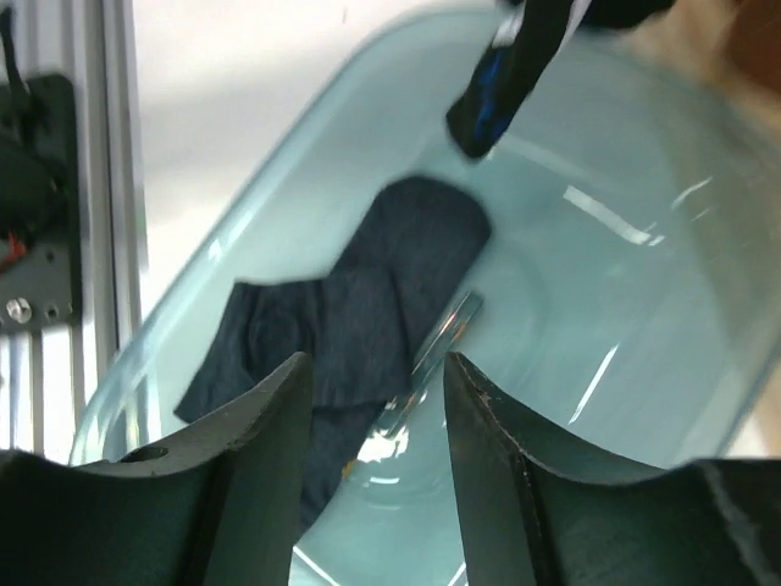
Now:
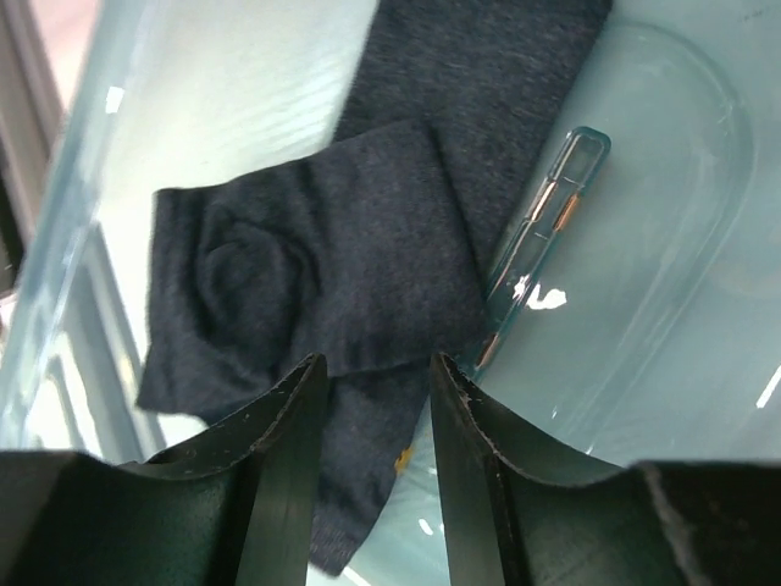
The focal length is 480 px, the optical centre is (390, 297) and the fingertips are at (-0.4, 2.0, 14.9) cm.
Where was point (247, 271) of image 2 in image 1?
[276, 335]
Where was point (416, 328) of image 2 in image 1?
[370, 383]
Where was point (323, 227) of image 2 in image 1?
[322, 319]
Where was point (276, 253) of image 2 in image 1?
[295, 328]
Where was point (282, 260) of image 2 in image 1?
[297, 333]
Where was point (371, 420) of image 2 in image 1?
[331, 440]
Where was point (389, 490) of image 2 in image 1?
[335, 489]
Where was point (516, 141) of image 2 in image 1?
[437, 290]
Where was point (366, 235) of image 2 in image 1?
[349, 327]
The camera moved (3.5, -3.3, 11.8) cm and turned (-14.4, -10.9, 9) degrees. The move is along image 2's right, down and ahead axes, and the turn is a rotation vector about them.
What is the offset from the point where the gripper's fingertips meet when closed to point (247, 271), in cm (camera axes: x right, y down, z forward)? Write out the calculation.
In image 1: (276, 335)
Lens distortion: small
Corrected for the turn = (276, 335) rotated by (14.4, 10.9, -9) degrees = (367, 224)
Shift in x = 367 - 247 = 120 px
Pixels from centre = 367 - 390 = -23 px
Depth = (focal length · move right - pixels from centre · move ahead) / shift = (480 · 3.5 - (-23) · 11.8) / 120 = (1680 - (-271.4)) / 120 = 1951.4 / 120 = 16.3 cm
Right of the camera = (x - centre x) · depth / focal length = (247 - 390) · 16.3 / 480 = -4.9 cm
Down from the camera = (y - centre y) · depth / focal length = (271 - 297) · 16.3 / 480 = -0.9 cm
Offset = (right, down, depth) - fingertips = (-4.9, -0.9, 16.3) - (-0.4, 2.0, 14.9) = (-4.5, -2.9, 1.4) cm
If I closed now, would that point be between the fingertips? no
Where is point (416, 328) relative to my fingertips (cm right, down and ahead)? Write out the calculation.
In image 1: (370, 383)
Lens distortion: small
Corrected for the turn = (370, 383) rotated by (14.4, 10.9, -9) degrees = (466, 257)
Shift in y = 257 - 328 = -71 px
Pixels from centre = 257 - 297 = -40 px
Depth = (focal length · move down - pixels from centre · move ahead) / shift = (480 · (-3.3) - (-40) · 11.8) / (-71) = (-1584 - (-472)) / (-71) = -1112 / (-71) = 15.7 cm
Right of the camera = (x - centre x) · depth / focal length = (416 - 390) · 15.7 / 480 = 0.9 cm
Down from the camera = (y - centre y) · depth / focal length = (328 - 297) · 15.7 / 480 = 1.0 cm
Offset = (right, down, depth) - fingertips = (0.9, 1.0, 15.7) - (-0.4, 2.0, 14.9) = (1.3, -1.0, 0.8) cm
If I closed now, would that point be between the fingertips? maybe
